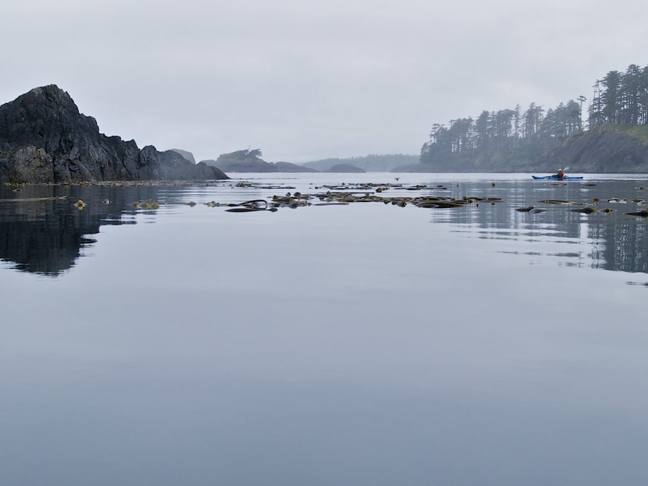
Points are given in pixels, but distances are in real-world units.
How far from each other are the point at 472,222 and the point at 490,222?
82 centimetres

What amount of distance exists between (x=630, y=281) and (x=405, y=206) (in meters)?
27.4

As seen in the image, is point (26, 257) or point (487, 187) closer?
point (26, 257)

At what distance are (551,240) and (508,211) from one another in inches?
569

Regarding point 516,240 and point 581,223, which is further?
point 581,223

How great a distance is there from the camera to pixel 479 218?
31.7m

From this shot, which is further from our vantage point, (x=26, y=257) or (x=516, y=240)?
(x=516, y=240)

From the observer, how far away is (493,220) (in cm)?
3004

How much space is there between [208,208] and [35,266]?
24.1 m

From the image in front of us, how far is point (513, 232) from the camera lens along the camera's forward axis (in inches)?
970

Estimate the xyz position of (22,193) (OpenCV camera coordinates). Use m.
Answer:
(-24.63, -4.03, 56.18)

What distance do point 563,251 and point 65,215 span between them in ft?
73.2

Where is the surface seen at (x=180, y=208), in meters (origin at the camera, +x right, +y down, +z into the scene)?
(-8.25, -1.99, 39.95)

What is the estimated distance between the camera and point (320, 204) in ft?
142

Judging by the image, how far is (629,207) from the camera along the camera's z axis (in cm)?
3722

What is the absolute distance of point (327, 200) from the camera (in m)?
47.9

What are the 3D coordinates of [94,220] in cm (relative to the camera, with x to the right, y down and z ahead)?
(-984, -98, 2962)

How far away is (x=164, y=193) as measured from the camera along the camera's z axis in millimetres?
63846

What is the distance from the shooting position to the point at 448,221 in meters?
30.2

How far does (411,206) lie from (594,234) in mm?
18567

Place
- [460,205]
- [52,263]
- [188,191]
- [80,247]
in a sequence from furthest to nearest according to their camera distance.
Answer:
[188,191], [460,205], [80,247], [52,263]

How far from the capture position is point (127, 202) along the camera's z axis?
4507 centimetres

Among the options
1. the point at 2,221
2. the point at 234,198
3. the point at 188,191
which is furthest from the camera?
the point at 188,191
